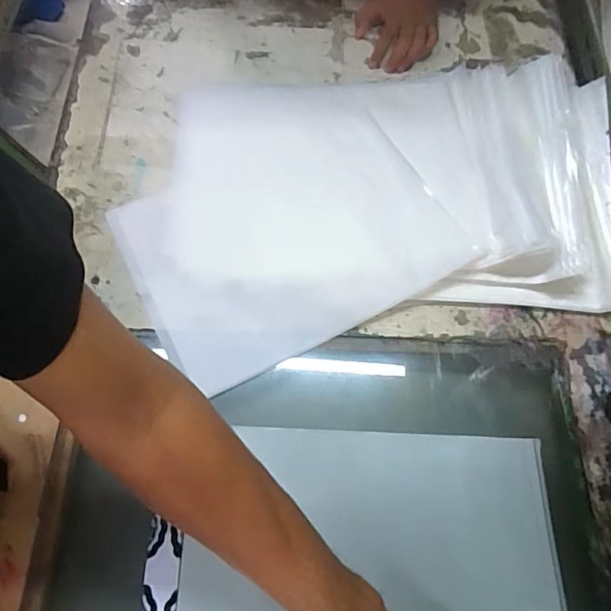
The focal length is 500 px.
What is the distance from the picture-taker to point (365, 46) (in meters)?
0.75

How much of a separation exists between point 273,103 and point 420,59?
0.23 metres

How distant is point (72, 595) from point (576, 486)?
499 millimetres

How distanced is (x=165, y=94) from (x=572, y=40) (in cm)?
56.6

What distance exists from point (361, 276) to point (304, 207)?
0.12 meters

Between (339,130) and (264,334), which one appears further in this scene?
(339,130)

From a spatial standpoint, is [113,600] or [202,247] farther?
[202,247]

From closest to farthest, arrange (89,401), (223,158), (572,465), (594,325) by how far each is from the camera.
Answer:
(89,401) → (572,465) → (594,325) → (223,158)

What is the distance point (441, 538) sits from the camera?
19.19 inches

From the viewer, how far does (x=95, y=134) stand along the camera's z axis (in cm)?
65.8

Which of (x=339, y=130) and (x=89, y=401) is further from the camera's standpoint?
(x=339, y=130)

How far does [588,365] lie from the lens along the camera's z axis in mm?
562

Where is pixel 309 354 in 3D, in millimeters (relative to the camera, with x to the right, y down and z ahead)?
(4, 54, 553)

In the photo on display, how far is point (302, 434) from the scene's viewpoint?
0.51m

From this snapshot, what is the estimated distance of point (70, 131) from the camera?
0.65 metres

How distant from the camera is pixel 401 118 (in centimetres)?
65.7

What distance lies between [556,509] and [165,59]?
0.74 metres

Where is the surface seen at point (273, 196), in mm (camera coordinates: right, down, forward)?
(-41, -135, 624)

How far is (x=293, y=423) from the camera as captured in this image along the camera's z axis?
0.52m

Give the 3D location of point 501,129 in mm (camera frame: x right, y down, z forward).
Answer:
(231, -209, 614)

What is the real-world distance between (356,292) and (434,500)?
0.23 m

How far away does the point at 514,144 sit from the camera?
60.1 centimetres

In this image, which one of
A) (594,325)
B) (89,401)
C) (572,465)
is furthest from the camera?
(594,325)
